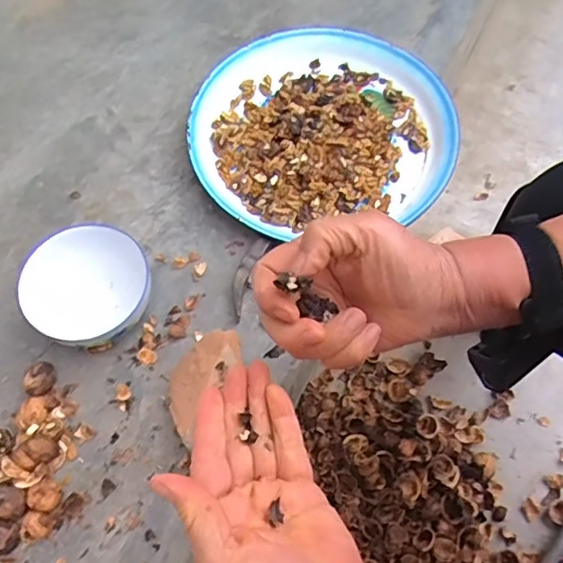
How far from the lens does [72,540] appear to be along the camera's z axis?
22.28 inches

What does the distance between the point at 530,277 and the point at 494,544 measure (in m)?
0.545

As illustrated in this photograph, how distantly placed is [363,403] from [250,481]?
512 millimetres

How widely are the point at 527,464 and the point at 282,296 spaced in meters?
0.632

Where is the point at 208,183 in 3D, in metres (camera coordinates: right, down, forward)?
(-0.093, -0.126, 0.723)

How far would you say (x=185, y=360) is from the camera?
61.8 cm

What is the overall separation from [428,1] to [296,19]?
21.9 cm

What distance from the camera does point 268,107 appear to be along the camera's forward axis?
78.3 centimetres

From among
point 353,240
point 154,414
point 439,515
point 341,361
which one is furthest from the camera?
point 439,515

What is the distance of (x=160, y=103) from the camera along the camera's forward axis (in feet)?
2.668

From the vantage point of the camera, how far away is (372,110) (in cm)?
76.7

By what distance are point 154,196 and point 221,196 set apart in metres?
0.095

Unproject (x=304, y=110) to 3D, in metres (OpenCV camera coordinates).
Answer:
(0.031, -0.228, 0.753)

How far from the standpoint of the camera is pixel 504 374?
0.369 metres

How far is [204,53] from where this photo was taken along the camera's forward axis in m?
0.845

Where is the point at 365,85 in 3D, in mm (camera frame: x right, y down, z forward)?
(121, -281, 804)

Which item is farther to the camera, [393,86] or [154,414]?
[393,86]

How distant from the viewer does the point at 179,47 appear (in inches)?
33.56

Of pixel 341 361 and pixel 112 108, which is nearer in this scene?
pixel 341 361

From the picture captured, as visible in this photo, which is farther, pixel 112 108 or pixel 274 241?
pixel 112 108

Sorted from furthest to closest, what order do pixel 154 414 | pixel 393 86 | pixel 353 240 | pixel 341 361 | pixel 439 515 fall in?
1. pixel 393 86
2. pixel 439 515
3. pixel 154 414
4. pixel 341 361
5. pixel 353 240

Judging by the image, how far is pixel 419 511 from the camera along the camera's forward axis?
72.2 centimetres

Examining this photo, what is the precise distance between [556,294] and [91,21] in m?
0.838
